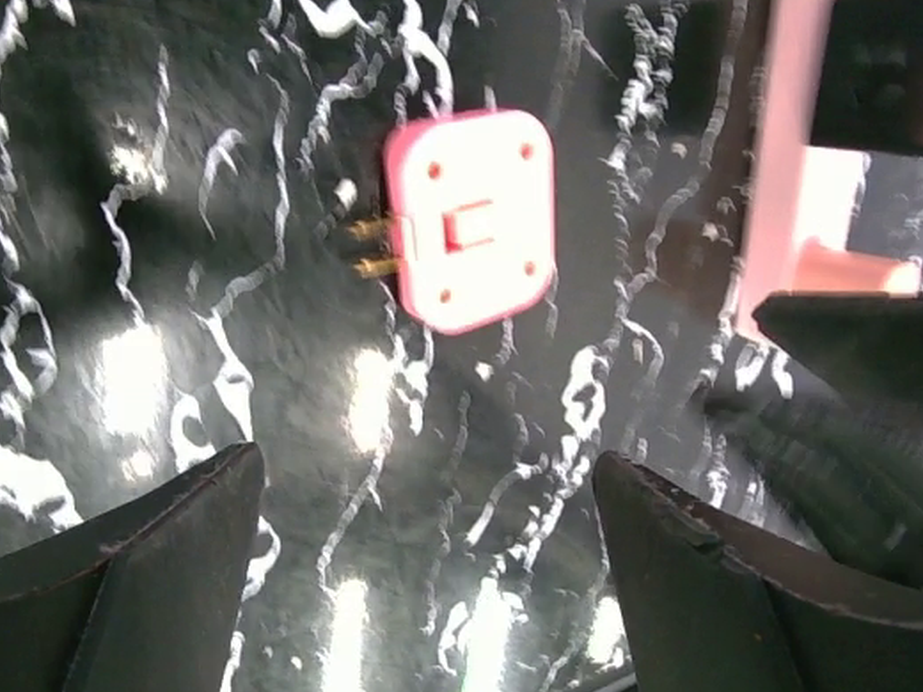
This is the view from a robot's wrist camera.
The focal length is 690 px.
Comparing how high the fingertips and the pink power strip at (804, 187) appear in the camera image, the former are lower.
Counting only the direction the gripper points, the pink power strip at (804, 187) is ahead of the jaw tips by 18.0 centimetres.
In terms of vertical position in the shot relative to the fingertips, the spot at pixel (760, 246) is further up.
